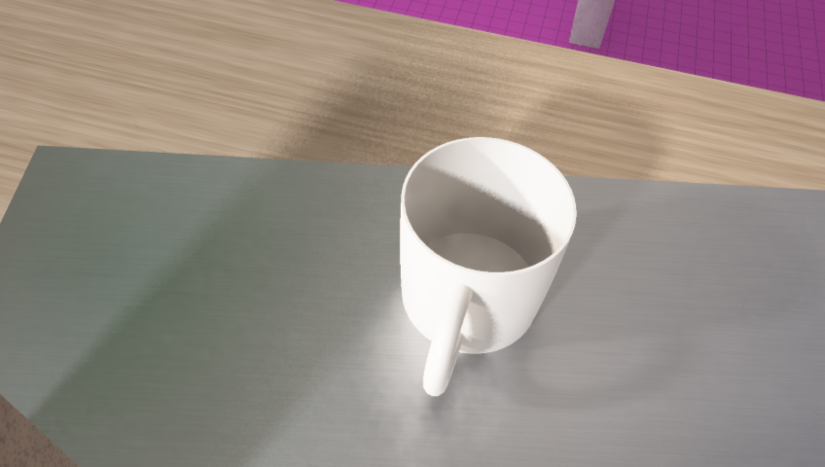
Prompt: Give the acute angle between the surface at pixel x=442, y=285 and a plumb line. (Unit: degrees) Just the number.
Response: 1

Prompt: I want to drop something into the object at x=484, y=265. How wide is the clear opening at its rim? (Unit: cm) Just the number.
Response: 7.5

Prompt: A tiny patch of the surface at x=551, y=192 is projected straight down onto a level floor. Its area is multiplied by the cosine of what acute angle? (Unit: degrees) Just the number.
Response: 89

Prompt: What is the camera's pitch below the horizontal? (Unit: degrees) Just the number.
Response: 54

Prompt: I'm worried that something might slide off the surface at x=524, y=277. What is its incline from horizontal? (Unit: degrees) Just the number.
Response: 90

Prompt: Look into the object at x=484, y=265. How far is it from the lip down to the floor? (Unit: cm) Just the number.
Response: 7.3

